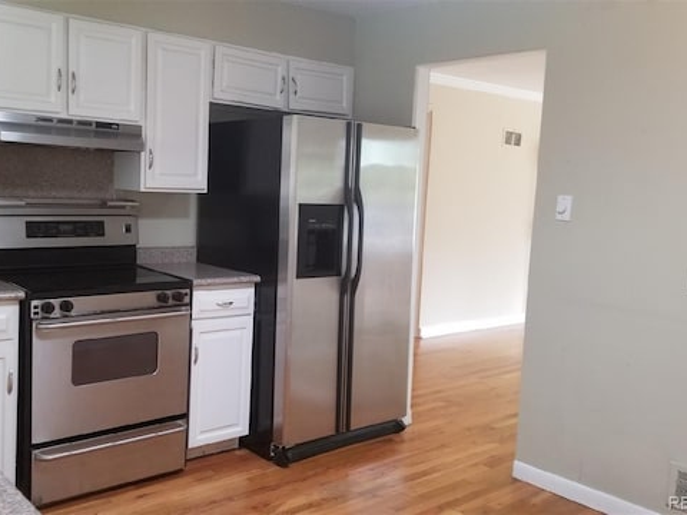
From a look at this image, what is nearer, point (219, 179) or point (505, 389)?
point (219, 179)

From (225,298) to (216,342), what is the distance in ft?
0.72

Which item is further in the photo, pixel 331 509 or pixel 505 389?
pixel 505 389

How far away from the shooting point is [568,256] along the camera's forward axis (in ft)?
10.8

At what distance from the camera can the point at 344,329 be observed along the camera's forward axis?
368 centimetres

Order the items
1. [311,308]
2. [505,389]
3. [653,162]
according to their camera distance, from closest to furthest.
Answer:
[653,162], [311,308], [505,389]

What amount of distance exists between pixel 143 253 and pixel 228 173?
0.62 meters

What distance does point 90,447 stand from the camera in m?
2.97

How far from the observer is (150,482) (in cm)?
319

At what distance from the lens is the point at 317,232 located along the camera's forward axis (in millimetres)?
3537

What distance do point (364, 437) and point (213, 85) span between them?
203cm

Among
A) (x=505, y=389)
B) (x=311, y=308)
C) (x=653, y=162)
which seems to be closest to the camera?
(x=653, y=162)

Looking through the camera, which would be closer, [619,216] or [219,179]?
[619,216]

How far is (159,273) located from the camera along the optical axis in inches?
134

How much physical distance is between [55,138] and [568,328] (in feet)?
7.97

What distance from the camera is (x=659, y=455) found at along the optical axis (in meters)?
3.02

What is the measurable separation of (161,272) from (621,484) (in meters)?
2.30

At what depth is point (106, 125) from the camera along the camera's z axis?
3213mm

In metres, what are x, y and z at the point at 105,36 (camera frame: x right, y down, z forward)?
(-1.09, -1.01, 3.18)

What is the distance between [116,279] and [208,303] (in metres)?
0.45

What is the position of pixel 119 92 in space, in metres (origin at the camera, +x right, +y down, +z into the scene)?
(-1.04, -0.76, 3.23)

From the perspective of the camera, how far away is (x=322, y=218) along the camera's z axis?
3.53m

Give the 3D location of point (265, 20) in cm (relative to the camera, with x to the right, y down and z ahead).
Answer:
(-44, -132, 395)
